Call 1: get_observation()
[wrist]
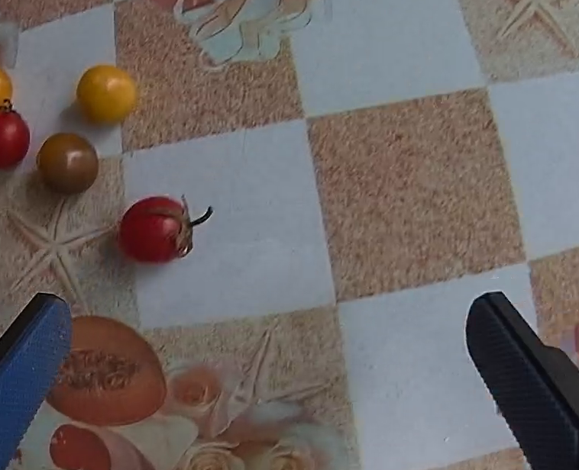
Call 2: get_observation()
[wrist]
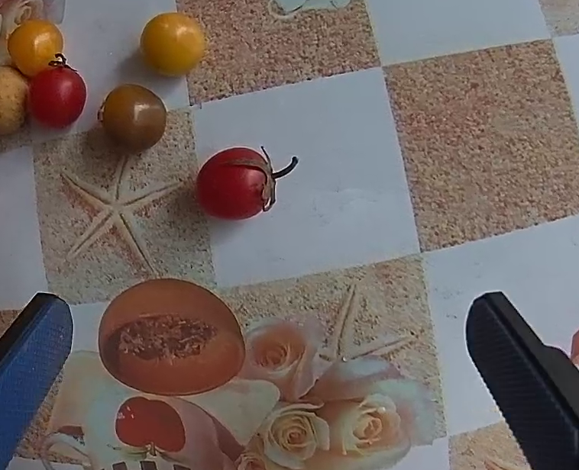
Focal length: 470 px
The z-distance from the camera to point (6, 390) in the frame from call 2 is 8 cm.
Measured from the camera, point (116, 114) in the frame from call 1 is 15 cm away.
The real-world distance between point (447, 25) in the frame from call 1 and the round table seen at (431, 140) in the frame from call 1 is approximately 5 cm.
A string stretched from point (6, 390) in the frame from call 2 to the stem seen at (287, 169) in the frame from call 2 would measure 10 cm.
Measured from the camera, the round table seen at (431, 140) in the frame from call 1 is 15 cm away.
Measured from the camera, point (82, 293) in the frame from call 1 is 16 cm away.
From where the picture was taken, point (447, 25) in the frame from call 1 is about 15 cm away.
